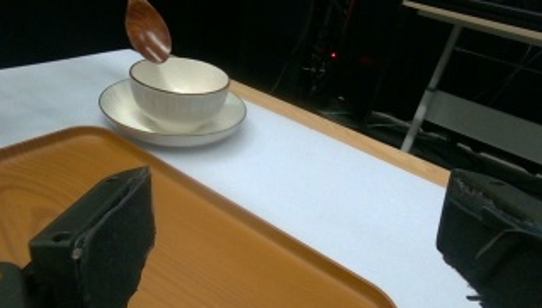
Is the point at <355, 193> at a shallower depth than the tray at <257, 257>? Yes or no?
no

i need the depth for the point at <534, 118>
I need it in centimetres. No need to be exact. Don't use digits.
one hundred sixty-nine centimetres

